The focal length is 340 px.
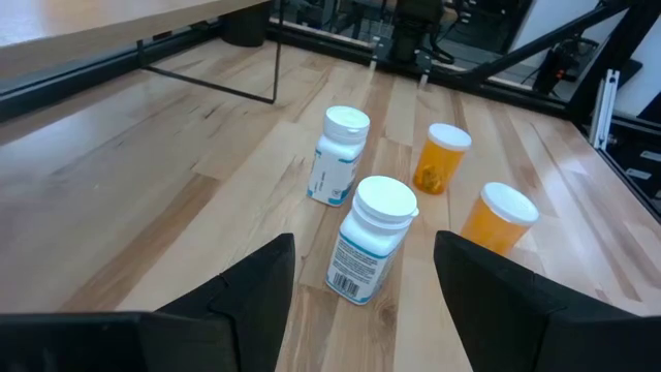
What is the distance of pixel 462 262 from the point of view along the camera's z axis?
0.087 meters

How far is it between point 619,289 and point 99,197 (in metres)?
0.468

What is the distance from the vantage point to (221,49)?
0.609 meters

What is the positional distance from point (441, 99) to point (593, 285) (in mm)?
411

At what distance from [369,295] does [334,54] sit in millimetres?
589

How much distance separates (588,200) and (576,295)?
1.515 ft

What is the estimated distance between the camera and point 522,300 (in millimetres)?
64

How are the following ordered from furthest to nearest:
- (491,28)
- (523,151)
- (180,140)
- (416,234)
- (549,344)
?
1. (491,28)
2. (523,151)
3. (180,140)
4. (416,234)
5. (549,344)

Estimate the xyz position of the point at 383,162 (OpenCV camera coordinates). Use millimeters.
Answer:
(60, -32, 406)

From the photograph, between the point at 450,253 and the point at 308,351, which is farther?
the point at 308,351

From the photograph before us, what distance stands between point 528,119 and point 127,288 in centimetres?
68.8

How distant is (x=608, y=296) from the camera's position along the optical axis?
0.978 ft

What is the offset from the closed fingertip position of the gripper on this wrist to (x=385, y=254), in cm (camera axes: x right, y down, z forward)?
(2.2, 2.2, 10.0)

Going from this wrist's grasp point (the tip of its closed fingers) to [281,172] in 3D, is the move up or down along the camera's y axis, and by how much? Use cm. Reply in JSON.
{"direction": "up", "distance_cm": 3.7}

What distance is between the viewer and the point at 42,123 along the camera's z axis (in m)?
0.337

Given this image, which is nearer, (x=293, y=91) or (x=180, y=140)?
(x=180, y=140)

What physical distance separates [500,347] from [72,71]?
510mm

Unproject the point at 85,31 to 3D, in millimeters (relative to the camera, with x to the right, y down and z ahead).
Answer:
(-120, -76, 160)

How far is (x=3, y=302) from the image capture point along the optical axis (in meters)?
0.196

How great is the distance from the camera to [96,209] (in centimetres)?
26.4

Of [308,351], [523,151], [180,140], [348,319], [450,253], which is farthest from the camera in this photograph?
[523,151]

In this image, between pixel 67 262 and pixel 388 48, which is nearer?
pixel 67 262

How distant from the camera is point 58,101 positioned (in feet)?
1.222

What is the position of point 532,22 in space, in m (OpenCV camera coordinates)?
(1.884, -1.583, 3.135)

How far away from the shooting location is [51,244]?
231 millimetres

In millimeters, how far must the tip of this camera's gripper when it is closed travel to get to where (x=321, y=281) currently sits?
152

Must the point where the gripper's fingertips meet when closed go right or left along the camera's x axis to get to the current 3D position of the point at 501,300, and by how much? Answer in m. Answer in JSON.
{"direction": "right", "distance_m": 0.026}
